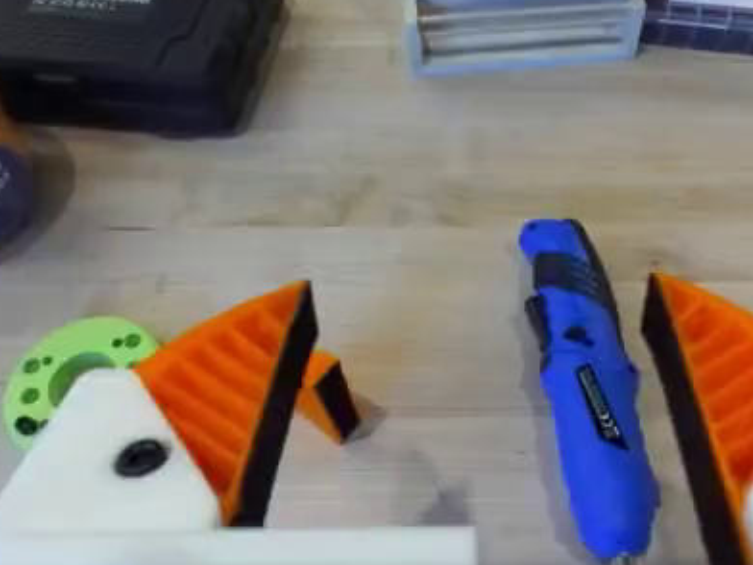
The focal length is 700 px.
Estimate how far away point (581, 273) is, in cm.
42.5
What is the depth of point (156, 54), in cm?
48.9
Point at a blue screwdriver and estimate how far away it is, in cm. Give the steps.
Pixel: (588, 371)
Opposite edges: (554, 421), (635, 402)
Size in pixels = √((635 - 554)² + (421 - 402)²) = 83 px
Actual size ≈ 4.5 cm
Depth = focal length × actual size / size in pixels = 700 × 4.5 / 83 = 38.0 cm
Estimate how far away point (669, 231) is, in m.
0.487
